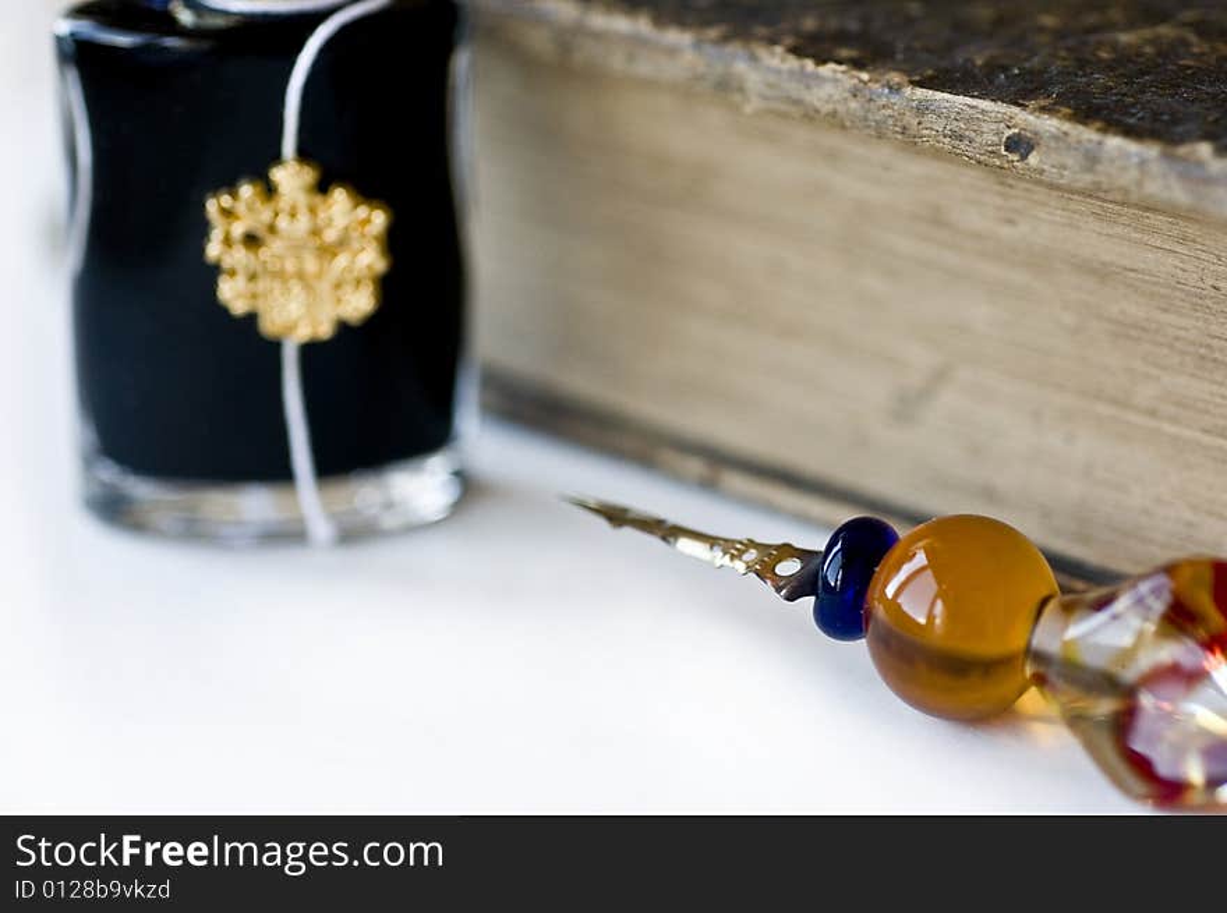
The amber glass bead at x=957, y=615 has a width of 17 millimetres.
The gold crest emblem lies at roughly 250 millimetres from the camera.
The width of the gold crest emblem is 18 millimetres.
